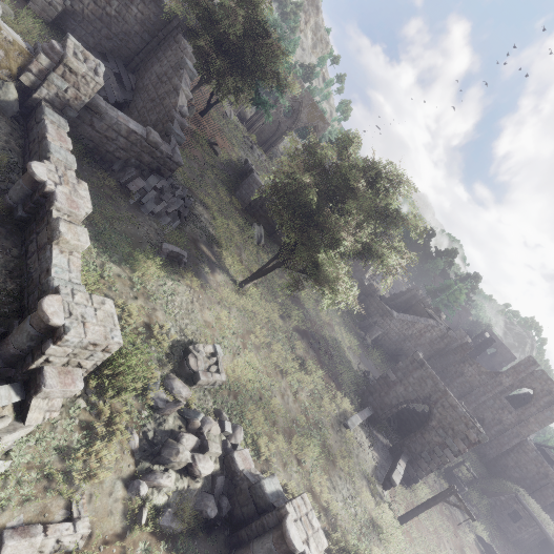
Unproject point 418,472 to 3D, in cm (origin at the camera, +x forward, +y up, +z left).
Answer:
(2030, -1179, -859)

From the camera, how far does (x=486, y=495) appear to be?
2872 cm

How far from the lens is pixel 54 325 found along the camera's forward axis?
652 centimetres

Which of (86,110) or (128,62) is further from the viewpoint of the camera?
(128,62)

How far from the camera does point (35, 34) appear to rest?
1478 cm

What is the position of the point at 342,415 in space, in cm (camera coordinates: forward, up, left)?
(1764, -725, -343)

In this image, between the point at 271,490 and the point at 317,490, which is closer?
the point at 271,490

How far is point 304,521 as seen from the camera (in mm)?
8608

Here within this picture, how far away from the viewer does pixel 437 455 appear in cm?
2008

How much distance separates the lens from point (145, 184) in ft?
50.5

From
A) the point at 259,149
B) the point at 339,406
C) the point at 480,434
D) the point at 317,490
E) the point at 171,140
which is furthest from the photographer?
the point at 259,149

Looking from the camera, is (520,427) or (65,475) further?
(520,427)

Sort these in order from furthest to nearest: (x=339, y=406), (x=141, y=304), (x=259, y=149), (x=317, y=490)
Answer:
(x=259, y=149)
(x=339, y=406)
(x=317, y=490)
(x=141, y=304)

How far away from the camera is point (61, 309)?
6743 millimetres

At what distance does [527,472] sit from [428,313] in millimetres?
18004

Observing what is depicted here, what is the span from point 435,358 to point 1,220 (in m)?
41.4

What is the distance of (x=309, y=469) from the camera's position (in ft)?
43.9

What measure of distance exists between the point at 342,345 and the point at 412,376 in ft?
18.0

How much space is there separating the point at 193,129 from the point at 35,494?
26.6m

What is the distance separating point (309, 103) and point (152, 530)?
4986 centimetres

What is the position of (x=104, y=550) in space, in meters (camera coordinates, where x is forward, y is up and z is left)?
(6.58, -5.24, 3.30)

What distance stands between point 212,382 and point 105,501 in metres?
4.62

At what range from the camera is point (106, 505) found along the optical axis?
23.2 feet
